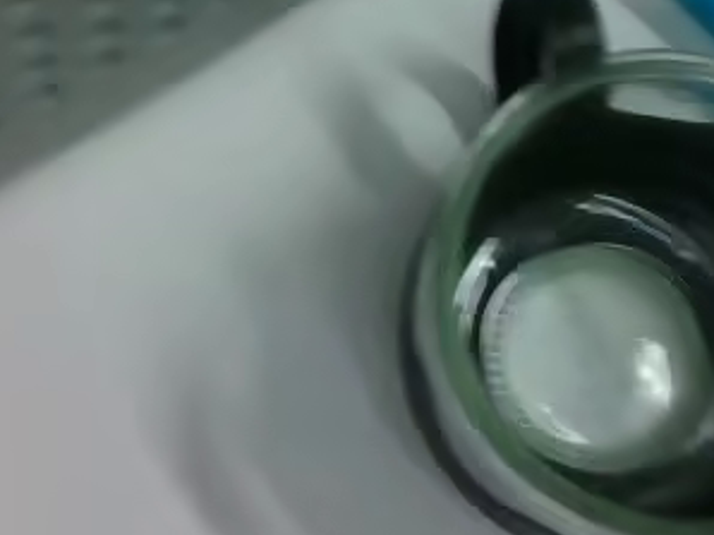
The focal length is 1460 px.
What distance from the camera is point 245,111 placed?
0.834ft

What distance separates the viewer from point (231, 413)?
241 mm

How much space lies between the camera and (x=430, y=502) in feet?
0.790

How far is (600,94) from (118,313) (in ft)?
0.284

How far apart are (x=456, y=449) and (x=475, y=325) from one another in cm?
2.7

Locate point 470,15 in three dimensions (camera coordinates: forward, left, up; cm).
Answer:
(26.5, -2.1, 4.6)

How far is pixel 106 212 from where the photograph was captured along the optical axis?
0.809 feet

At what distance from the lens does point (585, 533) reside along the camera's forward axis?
198 mm

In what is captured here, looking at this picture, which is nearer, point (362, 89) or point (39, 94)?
point (39, 94)

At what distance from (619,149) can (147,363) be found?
0.275 feet

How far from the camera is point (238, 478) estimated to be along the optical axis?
0.781 feet

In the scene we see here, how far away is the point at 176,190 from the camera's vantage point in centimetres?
24.9

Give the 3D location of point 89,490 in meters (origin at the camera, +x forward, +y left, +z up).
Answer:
(0.235, 0.042, -0.035)

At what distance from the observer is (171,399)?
240mm

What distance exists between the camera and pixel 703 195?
0.235 m

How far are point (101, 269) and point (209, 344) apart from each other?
2.2 centimetres

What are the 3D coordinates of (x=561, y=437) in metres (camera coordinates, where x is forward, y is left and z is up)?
(0.238, -0.033, -0.028)

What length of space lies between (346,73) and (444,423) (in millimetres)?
73

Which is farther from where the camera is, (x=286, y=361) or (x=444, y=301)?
(x=286, y=361)

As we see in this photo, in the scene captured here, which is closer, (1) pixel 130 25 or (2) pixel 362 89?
(1) pixel 130 25

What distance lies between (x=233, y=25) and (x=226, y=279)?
0.139 ft
